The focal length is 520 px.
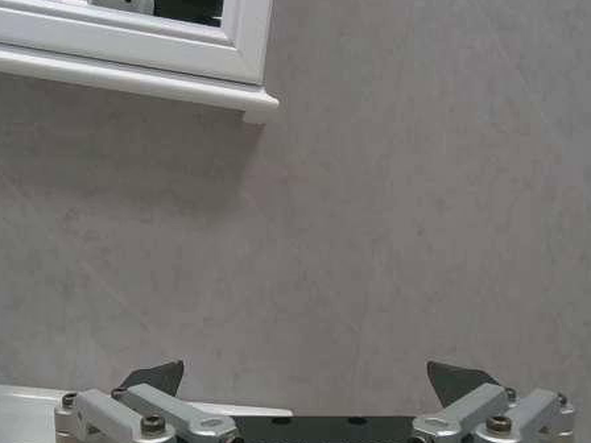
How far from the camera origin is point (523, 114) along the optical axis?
2.348 ft

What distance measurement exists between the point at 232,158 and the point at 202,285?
0.544 ft

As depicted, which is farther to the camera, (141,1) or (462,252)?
(462,252)

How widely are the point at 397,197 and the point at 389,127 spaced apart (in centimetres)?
9.2

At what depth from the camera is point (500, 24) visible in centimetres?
69.6

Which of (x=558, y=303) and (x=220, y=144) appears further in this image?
(x=558, y=303)

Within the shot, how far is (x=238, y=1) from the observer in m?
0.529

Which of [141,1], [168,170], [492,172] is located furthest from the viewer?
[492,172]

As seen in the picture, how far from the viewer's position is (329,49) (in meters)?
0.661

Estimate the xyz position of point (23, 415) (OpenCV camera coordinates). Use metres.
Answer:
(-0.337, 0.240, 0.611)

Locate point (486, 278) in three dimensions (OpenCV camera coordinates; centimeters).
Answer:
(26.6, 8.1, 73.1)

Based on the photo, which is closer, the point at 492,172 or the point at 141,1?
the point at 141,1

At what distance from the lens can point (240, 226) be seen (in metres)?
0.662

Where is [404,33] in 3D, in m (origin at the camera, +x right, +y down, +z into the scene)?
(0.137, -0.239, 0.675)

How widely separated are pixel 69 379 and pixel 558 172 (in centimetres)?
71.6

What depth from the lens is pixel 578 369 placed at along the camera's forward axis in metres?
0.770

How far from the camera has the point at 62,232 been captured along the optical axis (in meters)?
0.620

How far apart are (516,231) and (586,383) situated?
0.267 metres

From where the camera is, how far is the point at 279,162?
2.179 ft

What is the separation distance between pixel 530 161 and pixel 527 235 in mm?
103

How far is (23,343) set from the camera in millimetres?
626

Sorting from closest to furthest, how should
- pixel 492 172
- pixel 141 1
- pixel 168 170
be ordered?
pixel 141 1, pixel 168 170, pixel 492 172

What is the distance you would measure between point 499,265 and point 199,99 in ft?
1.540
